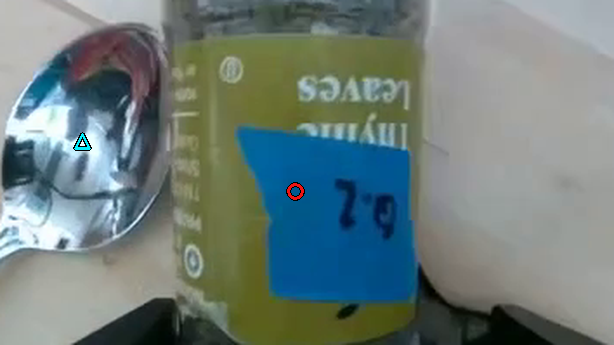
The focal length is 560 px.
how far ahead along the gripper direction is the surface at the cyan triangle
16 millimetres.
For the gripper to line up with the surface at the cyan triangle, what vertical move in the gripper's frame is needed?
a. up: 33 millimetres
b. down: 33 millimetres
a. up: 33 millimetres
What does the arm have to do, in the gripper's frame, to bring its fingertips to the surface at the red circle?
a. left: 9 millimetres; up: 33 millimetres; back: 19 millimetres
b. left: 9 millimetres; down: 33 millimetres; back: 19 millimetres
a. left: 9 millimetres; up: 33 millimetres; back: 19 millimetres
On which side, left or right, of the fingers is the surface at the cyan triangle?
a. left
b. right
a. left
